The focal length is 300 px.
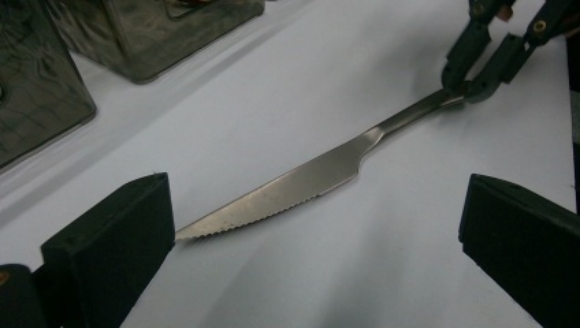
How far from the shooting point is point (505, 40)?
0.157 meters

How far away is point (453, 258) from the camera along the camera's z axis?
130mm

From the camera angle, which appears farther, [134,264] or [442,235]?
[442,235]

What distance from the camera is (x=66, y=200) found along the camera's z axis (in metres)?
0.140

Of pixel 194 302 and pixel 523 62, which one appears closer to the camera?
pixel 194 302

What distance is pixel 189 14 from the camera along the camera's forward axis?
20.3cm

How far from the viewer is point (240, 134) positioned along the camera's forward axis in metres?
0.174

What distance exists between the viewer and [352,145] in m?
0.168

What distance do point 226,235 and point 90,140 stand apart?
3.98 inches

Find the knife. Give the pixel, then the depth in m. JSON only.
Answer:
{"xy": [308, 181], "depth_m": 0.153}

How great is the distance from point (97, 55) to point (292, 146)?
15.1 centimetres

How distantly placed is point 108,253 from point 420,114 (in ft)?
0.602

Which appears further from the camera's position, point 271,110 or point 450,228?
point 271,110

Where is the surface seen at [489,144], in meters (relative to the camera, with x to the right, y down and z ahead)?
(0.122, -0.012, 0.179)

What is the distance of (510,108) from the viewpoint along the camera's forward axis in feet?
0.672

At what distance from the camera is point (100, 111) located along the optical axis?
0.181 meters

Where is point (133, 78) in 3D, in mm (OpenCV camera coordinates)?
(-103, -57, 196)
